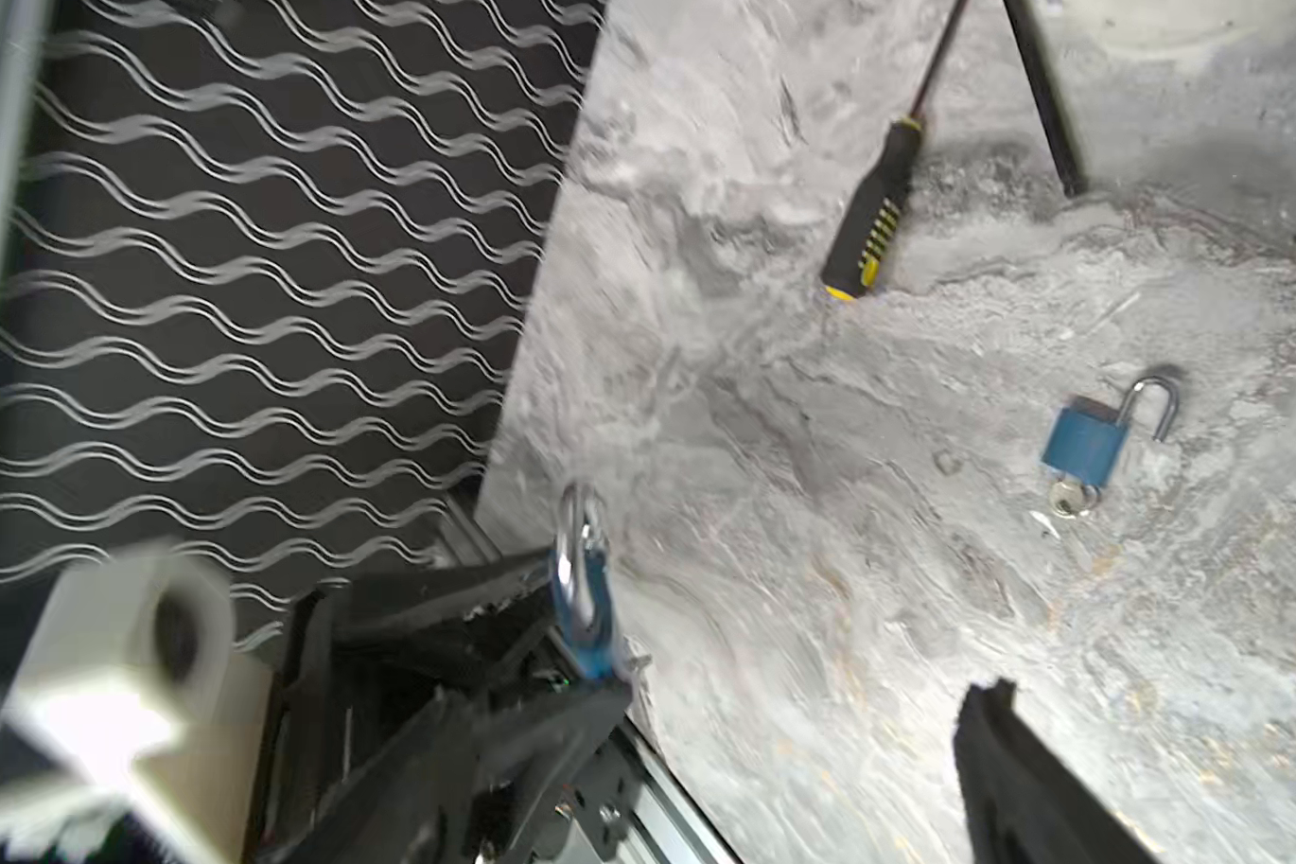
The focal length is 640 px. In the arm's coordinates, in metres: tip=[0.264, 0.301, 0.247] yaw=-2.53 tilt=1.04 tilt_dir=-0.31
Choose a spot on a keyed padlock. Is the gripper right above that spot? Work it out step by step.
Keyed padlock: pixel (1081, 451)
Spot straight below the gripper: (1129, 626)
Offset right in the picture ≈ -0.003 m
Offset up in the picture ≈ 0.064 m
Picture right, in the arm's axes = (cos(yaw), sin(yaw)) = (cos(-2.53), sin(-2.53)) = (-0.819, -0.574)
Picture up, in the arm's axes = (-sin(yaw), cos(yaw)) = (0.574, -0.819)
Move = offset right × picture right + offset up × picture up = -0.003 × (-0.819, -0.574) + 0.064 × (0.574, -0.819) = (0.039, -0.051) m
Target = tip + move = (0.264, 0.301) + (0.039, -0.051) = (0.303, 0.250) m
Length of the move = √(0.039² + (-0.051)²) = 0.064 m
Lined up (within 0.02 m)? 0.064 ≥ 0.02, so no
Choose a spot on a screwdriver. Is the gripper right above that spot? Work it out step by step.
Screwdriver: pixel (873, 211)
Spot straight below the gripper: (1129, 626)
Offset right in the picture ≈ -0.078 m
Offset up in the picture ≈ 0.192 m
Picture right, in the arm's axes = (cos(yaw), sin(yaw)) = (cos(-2.53), sin(-2.53)) = (-0.819, -0.574)
Picture up, in the arm's axes = (-sin(yaw), cos(yaw)) = (0.574, -0.819)
Move = offset right × picture right + offset up × picture up = -0.078 × (-0.819, -0.574) + 0.192 × (0.574, -0.819) = (0.174, -0.112) m
Target = tip + move = (0.264, 0.301) + (0.174, -0.112) = (0.438, 0.189) m
Length of the move = √(0.174² + (-0.112)²) = 0.207 m
Lined up (within 0.02 m)? 0.207 ≥ 0.02, so no
